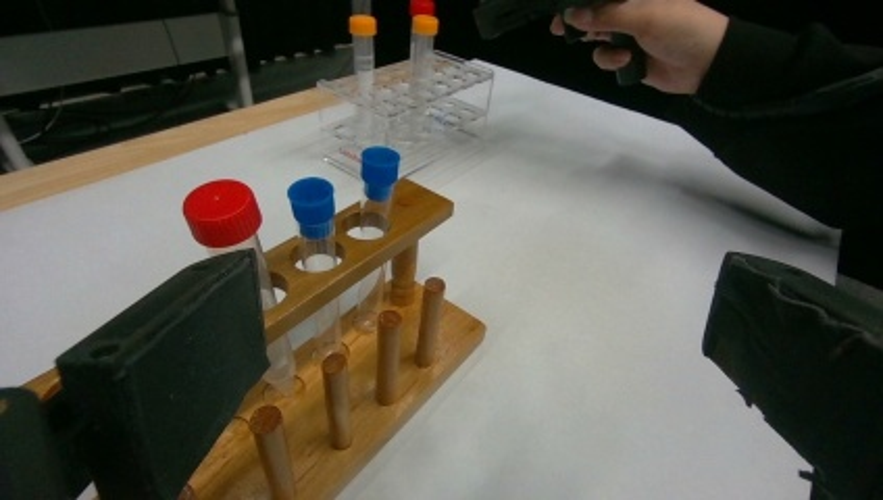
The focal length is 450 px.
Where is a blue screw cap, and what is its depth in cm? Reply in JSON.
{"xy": [382, 159], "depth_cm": 18.8}
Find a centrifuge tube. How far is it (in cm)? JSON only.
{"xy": [221, 213], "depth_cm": 13.3}
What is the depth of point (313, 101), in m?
0.575
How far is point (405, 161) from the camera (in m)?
0.432
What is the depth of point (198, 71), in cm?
209.3
